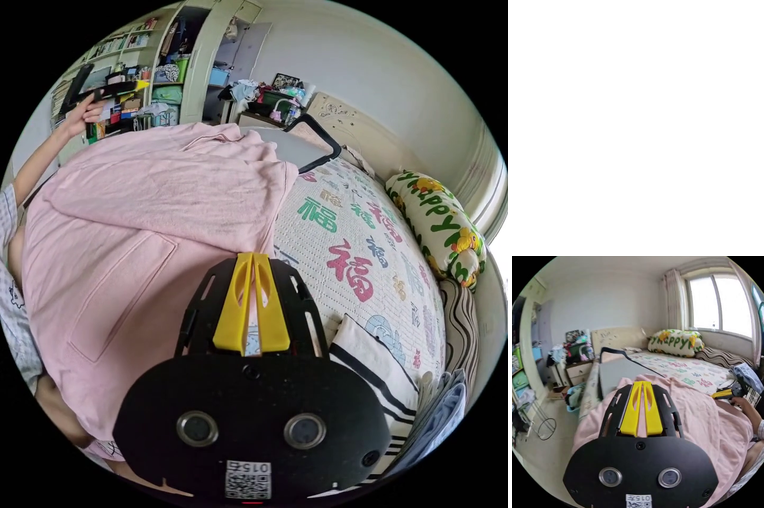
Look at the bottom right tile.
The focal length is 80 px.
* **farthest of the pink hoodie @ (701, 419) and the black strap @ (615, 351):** the black strap
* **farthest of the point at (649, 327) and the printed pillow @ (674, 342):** the point at (649, 327)
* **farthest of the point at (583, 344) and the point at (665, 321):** the point at (665, 321)
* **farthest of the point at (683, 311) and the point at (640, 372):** the point at (683, 311)
